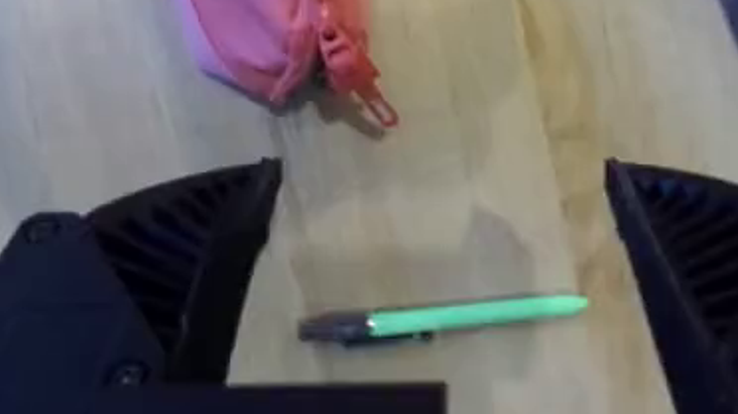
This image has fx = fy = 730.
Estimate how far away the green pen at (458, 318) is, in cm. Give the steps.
Physical span ≈ 14.2 cm
Edges: (298, 332), (583, 308)
Apparent span = √((583 - 298)² + (332 - 308)²) = 286 px
Distance from the camera = focal length × physical span / apparent span = 730 × 14.2 / 286 = 36.2 cm
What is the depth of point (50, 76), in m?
0.31
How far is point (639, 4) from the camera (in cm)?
40.1
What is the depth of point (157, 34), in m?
0.33
